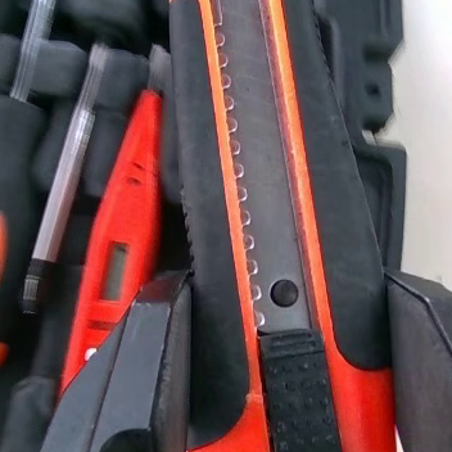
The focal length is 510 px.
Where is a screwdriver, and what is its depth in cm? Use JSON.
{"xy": [120, 265], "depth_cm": 14.3}
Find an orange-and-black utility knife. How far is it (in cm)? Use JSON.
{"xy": [290, 451], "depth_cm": 8.7}
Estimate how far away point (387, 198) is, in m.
0.142
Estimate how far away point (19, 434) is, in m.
0.125
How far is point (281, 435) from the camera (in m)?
0.088
